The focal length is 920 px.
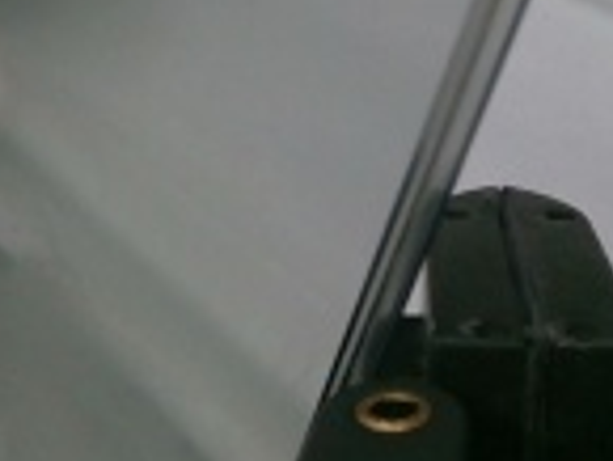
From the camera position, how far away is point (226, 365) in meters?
0.171

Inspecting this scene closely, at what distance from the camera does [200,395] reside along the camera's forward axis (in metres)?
0.168

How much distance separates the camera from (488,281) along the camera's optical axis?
85 millimetres

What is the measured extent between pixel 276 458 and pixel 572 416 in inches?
3.40

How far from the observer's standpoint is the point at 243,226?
0.620ft

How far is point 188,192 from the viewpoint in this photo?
0.648ft

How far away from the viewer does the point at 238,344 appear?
0.566ft

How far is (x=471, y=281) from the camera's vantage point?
8.5 cm

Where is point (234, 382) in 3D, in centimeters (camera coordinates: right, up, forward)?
(-1.2, -2.7, 16.8)

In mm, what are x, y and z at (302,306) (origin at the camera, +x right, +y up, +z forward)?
(0, -14, 174)

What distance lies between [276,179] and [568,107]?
6.2 centimetres

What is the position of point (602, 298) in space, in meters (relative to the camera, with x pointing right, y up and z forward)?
(0.026, -0.006, 0.080)

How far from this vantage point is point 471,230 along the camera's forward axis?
9.4 centimetres

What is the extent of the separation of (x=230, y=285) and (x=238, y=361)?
0.017 meters

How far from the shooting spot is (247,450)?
157 millimetres
